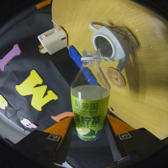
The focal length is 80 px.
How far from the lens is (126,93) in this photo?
272 mm

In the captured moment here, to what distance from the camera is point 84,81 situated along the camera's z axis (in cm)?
9.2

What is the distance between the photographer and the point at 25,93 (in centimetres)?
53.2

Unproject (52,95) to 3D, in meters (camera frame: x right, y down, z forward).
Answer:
(-0.276, 0.110, 0.602)

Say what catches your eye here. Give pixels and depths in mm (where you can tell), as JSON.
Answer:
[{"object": "clear green-labelled water bottle", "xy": [90, 103]}, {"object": "wooden table", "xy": [160, 81]}, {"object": "round cork coaster", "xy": [116, 77], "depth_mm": 259}, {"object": "lidless white ceramic teapot", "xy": [112, 43]}]

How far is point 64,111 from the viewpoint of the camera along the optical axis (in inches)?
26.08

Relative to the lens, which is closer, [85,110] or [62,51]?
[85,110]

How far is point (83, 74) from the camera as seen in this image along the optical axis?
0.312ft

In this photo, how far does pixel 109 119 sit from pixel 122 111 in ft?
1.356

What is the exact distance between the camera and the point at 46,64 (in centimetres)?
52.8

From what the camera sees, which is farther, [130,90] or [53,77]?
[53,77]

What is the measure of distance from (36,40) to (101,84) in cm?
71.1

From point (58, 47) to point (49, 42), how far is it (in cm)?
11.0

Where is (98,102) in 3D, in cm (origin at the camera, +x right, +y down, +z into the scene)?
(1.8, 2.5, 8.7)

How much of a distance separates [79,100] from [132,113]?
1.225 ft

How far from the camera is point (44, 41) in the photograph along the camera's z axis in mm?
292

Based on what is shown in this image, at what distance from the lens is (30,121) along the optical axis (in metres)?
0.618

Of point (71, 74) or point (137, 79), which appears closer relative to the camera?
point (137, 79)
